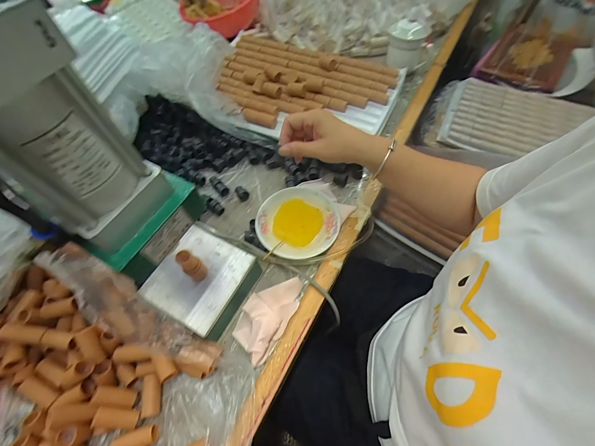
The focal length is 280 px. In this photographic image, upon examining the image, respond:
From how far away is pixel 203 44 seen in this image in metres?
0.46

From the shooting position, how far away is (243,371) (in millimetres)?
359

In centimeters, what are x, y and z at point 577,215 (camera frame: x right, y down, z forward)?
(19.4, -0.5, 19.3)

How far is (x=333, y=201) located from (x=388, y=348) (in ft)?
0.80

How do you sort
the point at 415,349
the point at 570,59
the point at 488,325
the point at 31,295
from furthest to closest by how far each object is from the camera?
the point at 570,59 → the point at 31,295 → the point at 415,349 → the point at 488,325

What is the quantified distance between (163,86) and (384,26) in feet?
1.87

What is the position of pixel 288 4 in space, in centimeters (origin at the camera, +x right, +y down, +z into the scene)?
(-2.2, -54.4, 69.2)

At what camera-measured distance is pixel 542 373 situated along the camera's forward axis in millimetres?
158

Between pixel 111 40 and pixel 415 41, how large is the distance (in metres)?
0.61

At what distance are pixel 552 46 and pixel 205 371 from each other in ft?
5.11

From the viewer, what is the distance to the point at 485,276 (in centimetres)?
23.2

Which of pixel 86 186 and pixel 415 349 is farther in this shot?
pixel 415 349

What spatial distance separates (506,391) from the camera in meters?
0.17

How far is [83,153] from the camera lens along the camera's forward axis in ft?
0.56

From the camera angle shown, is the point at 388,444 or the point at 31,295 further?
the point at 31,295

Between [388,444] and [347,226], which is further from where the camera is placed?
[347,226]

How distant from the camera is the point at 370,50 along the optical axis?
0.72 meters

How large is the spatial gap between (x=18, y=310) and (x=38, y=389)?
0.342ft

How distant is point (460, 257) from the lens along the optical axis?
0.27m

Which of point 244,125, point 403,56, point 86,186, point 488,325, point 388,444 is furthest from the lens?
point 403,56

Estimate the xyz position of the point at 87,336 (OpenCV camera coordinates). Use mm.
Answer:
(-264, 144, 350)

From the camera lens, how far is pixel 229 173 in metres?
0.55

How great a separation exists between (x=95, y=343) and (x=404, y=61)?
0.85 meters
